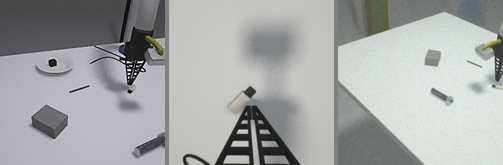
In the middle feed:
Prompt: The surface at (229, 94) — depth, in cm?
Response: about 18.2 cm

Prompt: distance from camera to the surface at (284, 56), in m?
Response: about 0.167 m

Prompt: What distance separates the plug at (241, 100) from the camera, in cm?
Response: about 17.6 cm

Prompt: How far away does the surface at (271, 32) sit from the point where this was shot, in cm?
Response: about 15.6 cm

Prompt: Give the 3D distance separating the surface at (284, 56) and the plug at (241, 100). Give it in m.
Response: about 0.083 m

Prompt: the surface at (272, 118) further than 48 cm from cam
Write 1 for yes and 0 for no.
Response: 0

